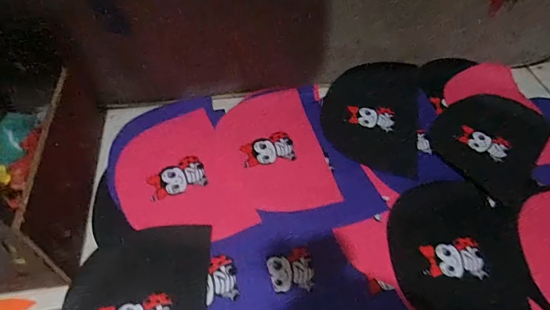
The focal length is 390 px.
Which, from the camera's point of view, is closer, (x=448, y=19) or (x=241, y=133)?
(x=241, y=133)

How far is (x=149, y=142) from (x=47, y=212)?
9.33 inches

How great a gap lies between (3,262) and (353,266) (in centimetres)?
48.8

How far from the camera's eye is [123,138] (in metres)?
0.762

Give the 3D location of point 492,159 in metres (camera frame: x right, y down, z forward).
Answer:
(0.445, 0.010, 0.789)

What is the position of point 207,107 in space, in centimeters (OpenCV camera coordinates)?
(-14.5, -10.3, 82.8)

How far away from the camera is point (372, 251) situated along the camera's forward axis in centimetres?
64.3

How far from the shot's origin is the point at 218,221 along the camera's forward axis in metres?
0.654

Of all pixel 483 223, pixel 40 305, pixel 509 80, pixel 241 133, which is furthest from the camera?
pixel 509 80

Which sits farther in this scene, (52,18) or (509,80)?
(509,80)

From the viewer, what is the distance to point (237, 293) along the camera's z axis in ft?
1.931

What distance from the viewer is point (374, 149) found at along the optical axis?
2.569 feet

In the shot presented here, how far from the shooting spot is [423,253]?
0.652 m

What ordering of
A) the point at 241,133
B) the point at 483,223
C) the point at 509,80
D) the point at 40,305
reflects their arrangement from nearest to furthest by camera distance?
1. the point at 40,305
2. the point at 483,223
3. the point at 241,133
4. the point at 509,80

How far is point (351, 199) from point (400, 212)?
3.47 inches

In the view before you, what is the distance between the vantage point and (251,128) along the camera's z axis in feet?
2.593

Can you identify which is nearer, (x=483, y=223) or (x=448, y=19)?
(x=483, y=223)

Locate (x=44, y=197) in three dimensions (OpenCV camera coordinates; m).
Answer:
(-0.342, 0.063, 0.572)

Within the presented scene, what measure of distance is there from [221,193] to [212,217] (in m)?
0.054

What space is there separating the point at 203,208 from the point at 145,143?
0.196 metres

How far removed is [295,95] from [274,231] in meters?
0.328

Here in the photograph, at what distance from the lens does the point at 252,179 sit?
2.368 ft

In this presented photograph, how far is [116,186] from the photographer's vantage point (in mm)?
683
